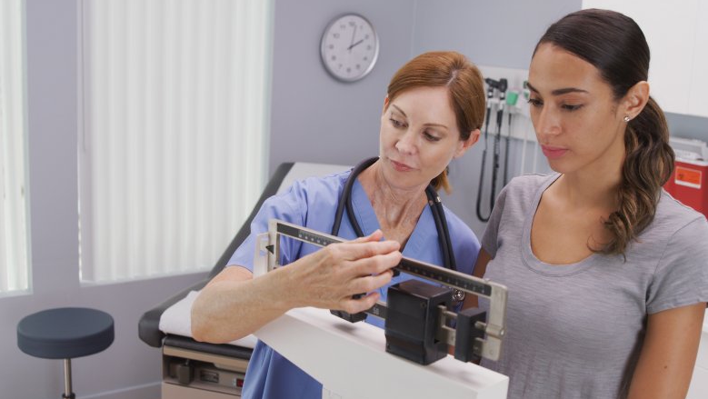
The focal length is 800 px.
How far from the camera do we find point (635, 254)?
115 centimetres

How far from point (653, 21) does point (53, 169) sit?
2.17 metres

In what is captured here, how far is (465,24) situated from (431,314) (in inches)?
110

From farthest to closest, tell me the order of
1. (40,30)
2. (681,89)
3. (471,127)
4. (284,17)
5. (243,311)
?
(284,17)
(40,30)
(681,89)
(471,127)
(243,311)

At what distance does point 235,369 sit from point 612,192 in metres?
1.68

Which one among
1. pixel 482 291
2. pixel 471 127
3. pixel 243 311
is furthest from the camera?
pixel 471 127

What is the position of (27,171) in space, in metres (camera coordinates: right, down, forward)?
(-1.21, -0.10, 2.97)

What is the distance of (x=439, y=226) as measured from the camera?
4.49 feet

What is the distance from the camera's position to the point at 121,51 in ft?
10.2

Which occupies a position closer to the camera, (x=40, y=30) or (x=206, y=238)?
(x=40, y=30)

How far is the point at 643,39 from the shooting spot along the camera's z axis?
115cm

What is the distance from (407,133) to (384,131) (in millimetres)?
46

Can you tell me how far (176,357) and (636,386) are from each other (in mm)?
1822

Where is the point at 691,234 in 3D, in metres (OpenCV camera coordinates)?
(0.48, 0.05, 1.13)

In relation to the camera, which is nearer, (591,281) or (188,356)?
(591,281)

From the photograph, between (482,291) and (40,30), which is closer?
(482,291)

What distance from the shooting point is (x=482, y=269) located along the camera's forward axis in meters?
1.36

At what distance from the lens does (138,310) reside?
331 centimetres

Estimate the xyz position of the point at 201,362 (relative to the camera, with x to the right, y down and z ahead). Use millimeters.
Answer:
(-512, 546, 2669)

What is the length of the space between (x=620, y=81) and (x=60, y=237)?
2.48m

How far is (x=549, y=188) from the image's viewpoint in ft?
4.32

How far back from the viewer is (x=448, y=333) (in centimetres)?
92

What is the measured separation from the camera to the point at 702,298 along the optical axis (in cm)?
109
